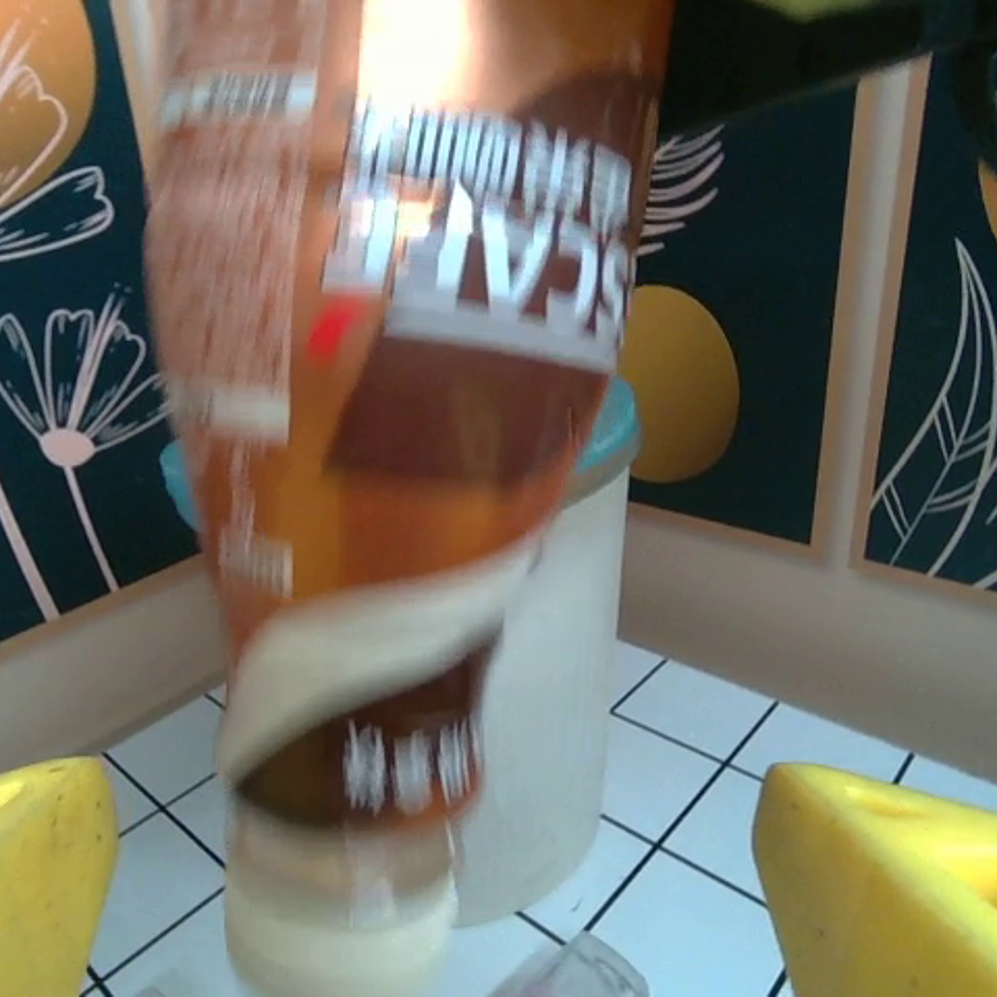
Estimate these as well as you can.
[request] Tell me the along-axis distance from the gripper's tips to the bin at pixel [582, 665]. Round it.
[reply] Roughly 30 cm
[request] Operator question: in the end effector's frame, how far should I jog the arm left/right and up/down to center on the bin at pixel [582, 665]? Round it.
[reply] 8 cm right, 21 cm down
